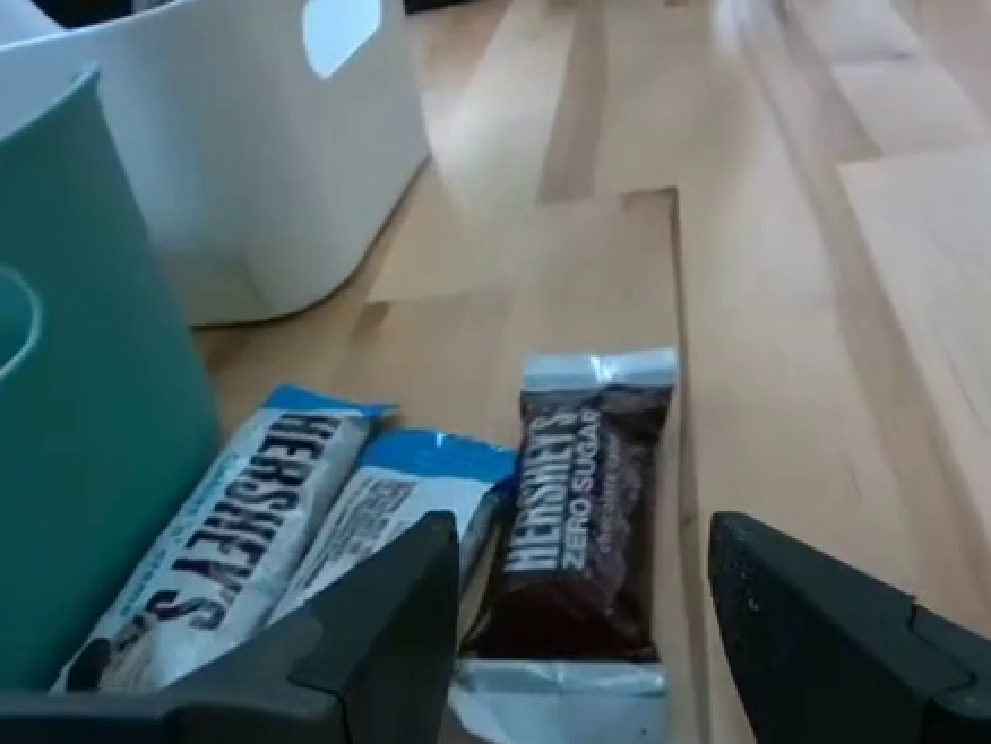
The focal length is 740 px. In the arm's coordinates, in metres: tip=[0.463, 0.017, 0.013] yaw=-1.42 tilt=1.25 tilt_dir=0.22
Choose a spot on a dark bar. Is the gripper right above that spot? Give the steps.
Dark bar: pixel (578, 537)
Going straight down, the gripper lands at: (593, 565)
Offset right in the image: about -0.002 m
Offset up in the image: about 0.005 m
Image right, in the arm's axes = (cos(yaw), sin(yaw)) = (cos(-1.42), sin(-1.42)) = (0.150, -0.989)
Image up, in the arm's axes = (-sin(yaw), cos(yaw)) = (0.989, 0.150)
Move = offset right * image right + offset up * image up = -0.002 * (0.150, -0.989) + 0.005 * (0.989, 0.150) = (0.005, 0.003) m
Goal = tip + move = (0.463, 0.017) + (0.005, 0.003) = (0.468, 0.020) m
Length of the move = sqrt(0.005^2 + 0.003^2) = 0.006 m
Lined up (within 0.02 m)? 0.006 < 0.02, so yes
